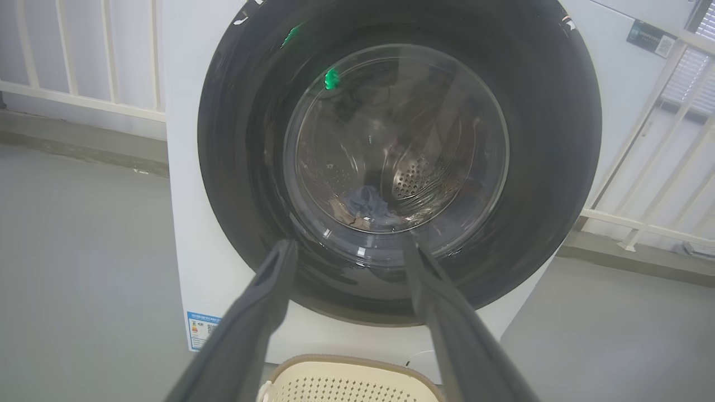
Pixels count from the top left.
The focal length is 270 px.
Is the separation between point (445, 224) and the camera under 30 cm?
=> No
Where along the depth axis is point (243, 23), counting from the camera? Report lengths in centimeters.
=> 26.4 cm
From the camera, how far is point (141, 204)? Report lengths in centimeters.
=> 92.7 cm
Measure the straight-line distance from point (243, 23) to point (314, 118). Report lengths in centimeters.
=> 12.0 cm
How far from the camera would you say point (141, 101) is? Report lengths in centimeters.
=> 107.2 cm
